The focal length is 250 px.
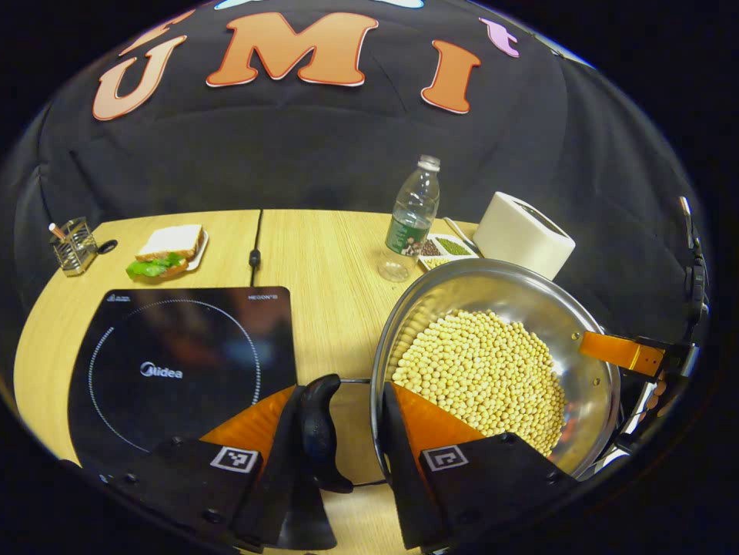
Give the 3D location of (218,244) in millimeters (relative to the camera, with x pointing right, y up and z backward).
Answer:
(-269, 68, -378)

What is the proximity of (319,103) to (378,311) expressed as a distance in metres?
0.505

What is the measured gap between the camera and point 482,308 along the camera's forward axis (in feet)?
0.830

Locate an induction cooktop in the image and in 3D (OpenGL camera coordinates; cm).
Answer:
(183, 370), at (-17.0, -10.0, -16.6)

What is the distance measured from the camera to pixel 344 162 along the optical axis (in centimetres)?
52.6

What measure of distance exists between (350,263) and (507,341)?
0.929 ft

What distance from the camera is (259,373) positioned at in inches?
7.67

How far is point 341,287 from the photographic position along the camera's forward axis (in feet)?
1.202

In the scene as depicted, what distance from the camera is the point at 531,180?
2.035ft

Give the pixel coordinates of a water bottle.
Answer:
(410, 220)

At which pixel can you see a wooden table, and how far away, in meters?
[322,263], 0.402 meters

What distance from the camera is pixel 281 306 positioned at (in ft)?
0.897

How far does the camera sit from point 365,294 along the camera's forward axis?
1.200 ft

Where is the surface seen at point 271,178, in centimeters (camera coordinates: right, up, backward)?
(-22.7, 27.2, -51.2)

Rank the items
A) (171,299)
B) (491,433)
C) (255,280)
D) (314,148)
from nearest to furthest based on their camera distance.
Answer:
(491,433) → (171,299) → (255,280) → (314,148)

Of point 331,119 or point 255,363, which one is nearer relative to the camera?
point 255,363

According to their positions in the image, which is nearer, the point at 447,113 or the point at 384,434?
the point at 384,434

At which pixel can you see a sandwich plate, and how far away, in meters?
(169, 251), 0.278 meters

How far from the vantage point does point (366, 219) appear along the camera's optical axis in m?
0.563

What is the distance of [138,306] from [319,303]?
24.8cm

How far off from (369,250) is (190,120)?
0.517 m
